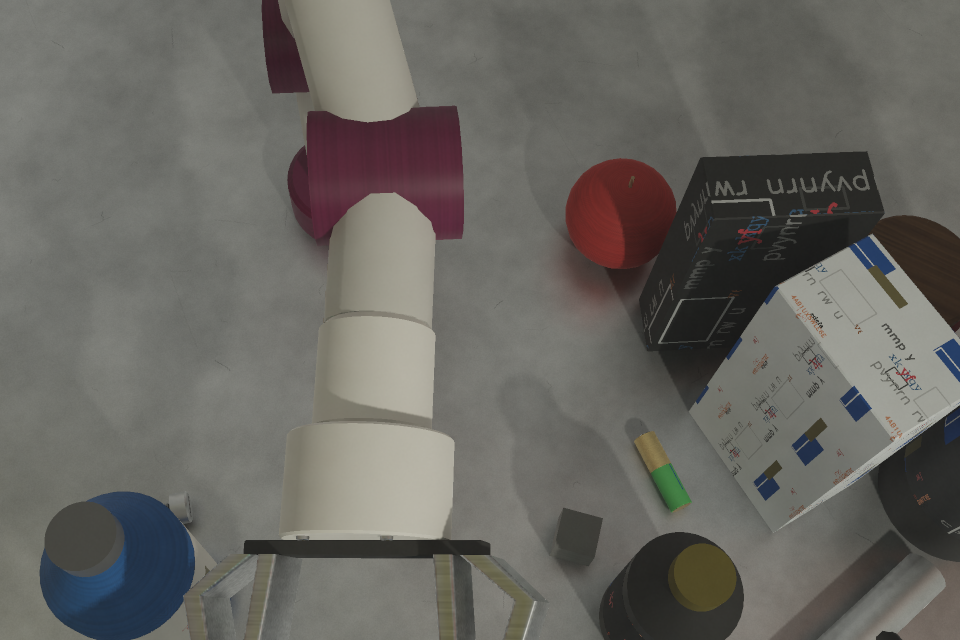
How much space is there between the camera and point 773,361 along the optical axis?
53.2 centimetres

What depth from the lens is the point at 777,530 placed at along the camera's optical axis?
0.629m

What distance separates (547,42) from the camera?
2.572 feet

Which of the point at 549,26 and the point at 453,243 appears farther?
the point at 549,26

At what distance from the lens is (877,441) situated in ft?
1.571

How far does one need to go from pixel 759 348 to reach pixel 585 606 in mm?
188

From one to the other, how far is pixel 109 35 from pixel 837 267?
558 millimetres

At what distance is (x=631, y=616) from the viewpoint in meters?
0.519

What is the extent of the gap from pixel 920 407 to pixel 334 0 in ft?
1.057

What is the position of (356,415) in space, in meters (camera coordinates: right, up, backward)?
(-0.048, -0.037, -0.392)

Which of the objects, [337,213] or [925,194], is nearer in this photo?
[337,213]

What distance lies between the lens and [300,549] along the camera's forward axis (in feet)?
1.316

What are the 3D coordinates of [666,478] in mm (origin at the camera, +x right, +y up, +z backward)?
(115, -97, -625)

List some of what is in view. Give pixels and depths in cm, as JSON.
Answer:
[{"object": "box", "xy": [829, 381], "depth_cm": 49.3}]

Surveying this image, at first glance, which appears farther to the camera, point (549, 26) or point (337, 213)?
point (549, 26)

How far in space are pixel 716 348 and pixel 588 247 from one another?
111 mm

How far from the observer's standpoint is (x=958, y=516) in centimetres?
57.3

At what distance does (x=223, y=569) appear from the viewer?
40.2 centimetres
